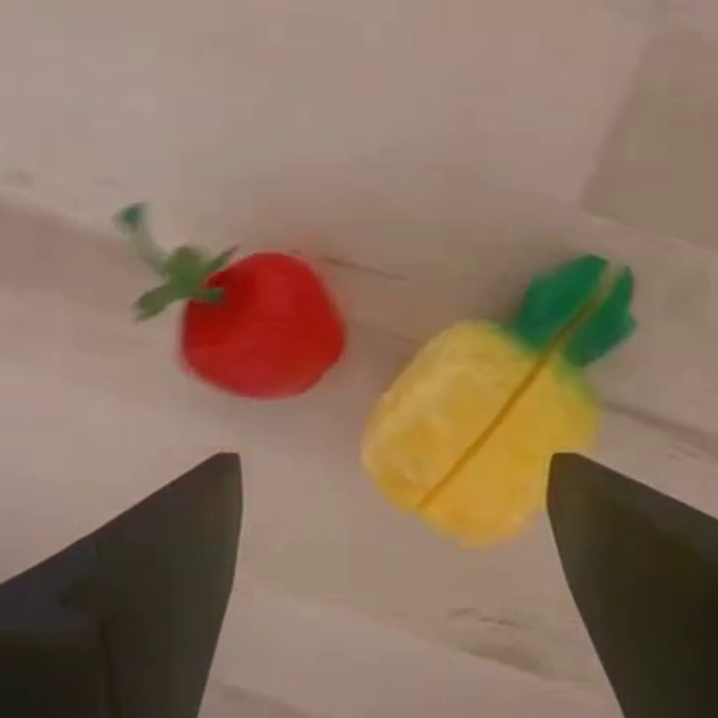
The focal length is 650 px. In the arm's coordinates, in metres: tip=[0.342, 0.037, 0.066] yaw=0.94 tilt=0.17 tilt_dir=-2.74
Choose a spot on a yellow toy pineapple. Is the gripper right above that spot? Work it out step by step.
Yellow toy pineapple: at (489, 405)
Spot straight below the gripper: (414, 394)
Offset right in the image ≈ 0.016 m
Offset up in the image ≈ 0.000 m
Image right, in the arm's axes = (cos(yaw), sin(yaw)) = (cos(0.94), sin(0.94)) = (0.590, 0.808)
Image up, in the arm's axes = (-sin(yaw), cos(yaw)) = (-0.808, 0.590)
Move = offset right × image right + offset up × image up = 0.016 × (0.590, 0.808) + 0.000 × (-0.808, 0.590) = (0.009, 0.013) m
Target = tip + move = (0.342, 0.037) + (0.009, 0.013) = (0.351, 0.050) m
Distance to move = √(0.009² + 0.013²) = 0.016 m
Lined up (within 0.02 m)? 0.016 < 0.02, so yes
